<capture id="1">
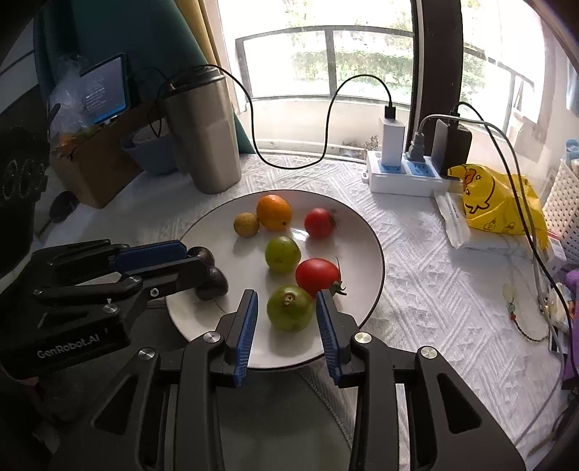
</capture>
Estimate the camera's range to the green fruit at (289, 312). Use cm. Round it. 13 centimeters.
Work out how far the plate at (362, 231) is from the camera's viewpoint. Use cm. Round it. 18 centimeters.
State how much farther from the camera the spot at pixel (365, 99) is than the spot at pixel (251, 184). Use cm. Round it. 110 centimeters.
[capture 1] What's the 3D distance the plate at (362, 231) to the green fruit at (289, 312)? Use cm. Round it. 9 centimeters.
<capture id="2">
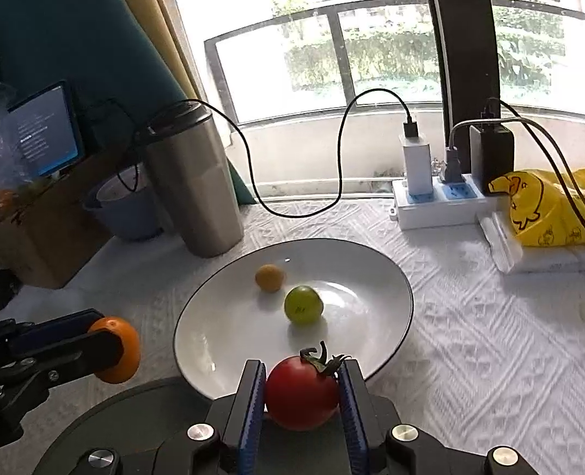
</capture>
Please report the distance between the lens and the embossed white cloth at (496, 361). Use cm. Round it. 18 centimeters.
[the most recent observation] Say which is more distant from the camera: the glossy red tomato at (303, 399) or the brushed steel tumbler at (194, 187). The brushed steel tumbler.
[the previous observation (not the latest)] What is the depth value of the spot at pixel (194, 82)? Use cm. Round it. 19 centimeters.
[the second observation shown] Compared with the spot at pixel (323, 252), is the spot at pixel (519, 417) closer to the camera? Yes.
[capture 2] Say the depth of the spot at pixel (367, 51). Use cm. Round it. 153 centimeters.
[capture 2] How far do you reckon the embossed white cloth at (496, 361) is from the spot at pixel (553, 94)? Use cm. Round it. 186 centimeters.
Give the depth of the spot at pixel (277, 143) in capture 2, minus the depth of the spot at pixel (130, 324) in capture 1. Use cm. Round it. 183 centimeters.
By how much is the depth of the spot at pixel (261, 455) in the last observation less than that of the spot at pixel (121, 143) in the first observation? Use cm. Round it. 14 centimeters.
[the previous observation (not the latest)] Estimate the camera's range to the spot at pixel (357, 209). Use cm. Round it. 24 centimeters.
